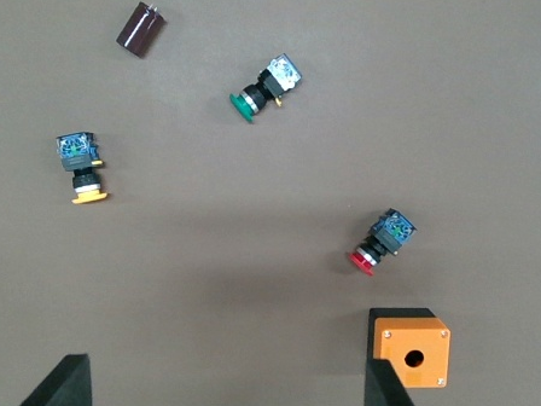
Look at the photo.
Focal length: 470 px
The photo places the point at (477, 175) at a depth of 55.6 cm.
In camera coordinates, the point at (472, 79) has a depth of 53.7 cm.
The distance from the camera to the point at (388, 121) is 54.3 cm.
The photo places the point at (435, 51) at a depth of 53.0 cm.
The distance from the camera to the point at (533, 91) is 54.0 cm.
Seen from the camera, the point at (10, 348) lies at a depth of 58.1 cm.
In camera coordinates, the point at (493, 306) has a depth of 58.4 cm.
